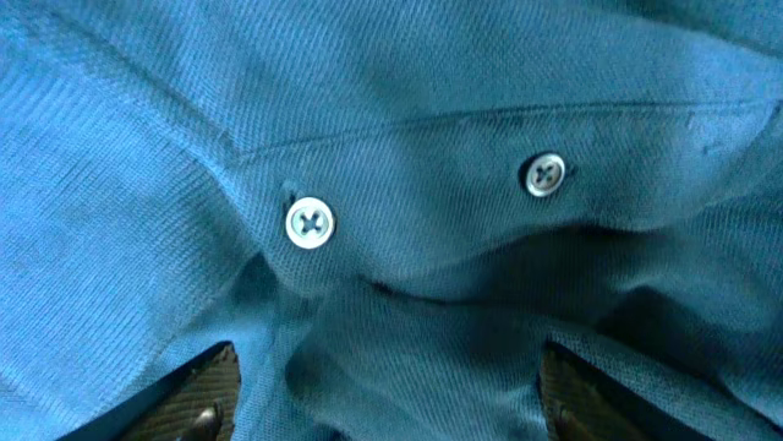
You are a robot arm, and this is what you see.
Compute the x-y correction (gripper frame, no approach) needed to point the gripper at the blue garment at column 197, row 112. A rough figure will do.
4 cm left; 6 cm up

